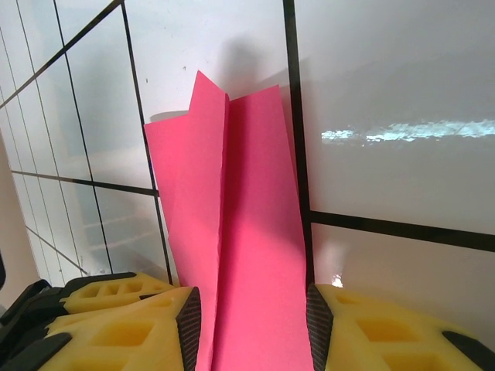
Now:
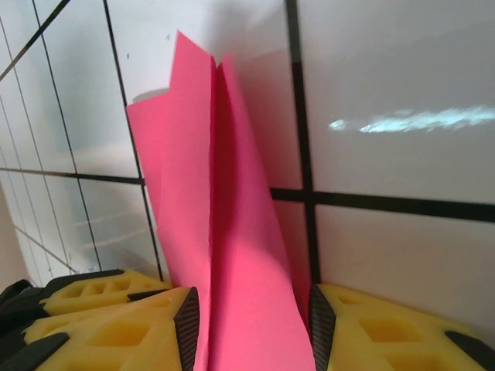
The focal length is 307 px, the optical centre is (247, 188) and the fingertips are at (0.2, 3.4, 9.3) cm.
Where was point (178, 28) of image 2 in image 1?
[197, 66]
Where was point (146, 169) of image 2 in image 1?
[160, 182]
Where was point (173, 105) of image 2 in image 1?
[190, 131]
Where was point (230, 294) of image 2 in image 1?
[233, 298]
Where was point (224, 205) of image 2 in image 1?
[231, 219]
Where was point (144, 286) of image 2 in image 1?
[154, 288]
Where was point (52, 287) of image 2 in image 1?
[71, 288]
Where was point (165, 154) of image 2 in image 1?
[179, 170]
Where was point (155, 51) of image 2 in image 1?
[172, 79]
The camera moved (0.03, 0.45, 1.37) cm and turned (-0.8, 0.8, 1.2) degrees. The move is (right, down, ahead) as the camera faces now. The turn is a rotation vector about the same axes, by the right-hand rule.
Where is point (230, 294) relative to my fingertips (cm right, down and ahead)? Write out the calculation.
In image 1: (233, 298)
Lens distortion: small
Corrected for the turn = (233, 298) rotated by (0.8, -0.8, -1.2) degrees = (231, 294)
Parallax in x = 231 - 230 = 1 px, too small to triangulate
Estimated depth: about 11.8 cm
Right of the camera = (x - centre x) * depth / focal length = (230 - 247) * 11.8 / 307 = -0.7 cm
Down from the camera = (y - centre y) * depth / focal length = (294 - 188) * 11.8 / 307 = 4.1 cm
From the fingertips = (right, down, depth) - fingertips = (-0.7, 4.1, 11.8) - (0.2, 3.4, 9.3) = (-0.9, 0.7, 2.5) cm
If I closed now, would that point be between the fingertips? no
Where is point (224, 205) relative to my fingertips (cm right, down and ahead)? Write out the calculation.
In image 1: (231, 219)
Lens distortion: small
Corrected for the turn = (231, 219) rotated by (0.8, -0.8, -1.2) degrees = (227, 215)
Parallax in y = 215 - 205 = 10 px
Pixels from centre = 215 - 188 = 27 px
Depth = (focal length * move down - pixels from centre * move ahead) / parallax = (307 * 0.45 - 27 * 1.37) / 10 = (138.15 - 36.99) / 10 = 101.16 / 10 = 10.1 cm
Right of the camera = (x - centre x) * depth / focal length = (224 - 247) * 10.1 / 307 = -0.8 cm
Down from the camera = (y - centre y) * depth / focal length = (205 - 188) * 10.1 / 307 = 0.6 cm
From the fingertips = (right, down, depth) - fingertips = (-0.8, 0.6, 10.1) - (0.2, 3.4, 9.3) = (-1.0, -2.8, 0.8) cm
If I closed now, would that point be between the fingertips? no
